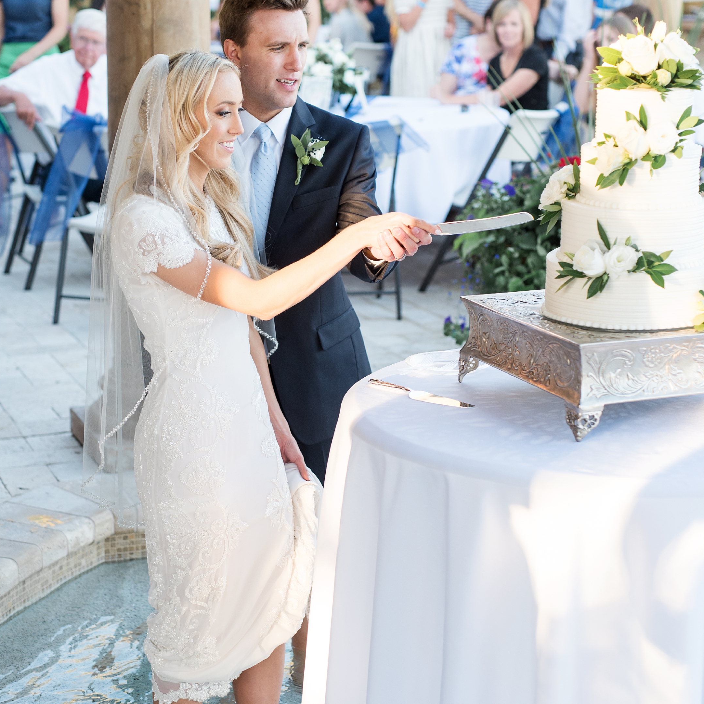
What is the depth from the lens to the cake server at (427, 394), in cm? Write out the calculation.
Opposite edges: (368, 381), (469, 407)
True span parallel to the image plane ~ 21.9 cm
Span in the image = sqrt((469 - 368)**2 + (407 - 381)**2) = 104 px
Focal length ~ 1250 px
Distance from the camera = focal length * true span / span in the image = 1250 * 21.9 / 104 = 263.2 cm
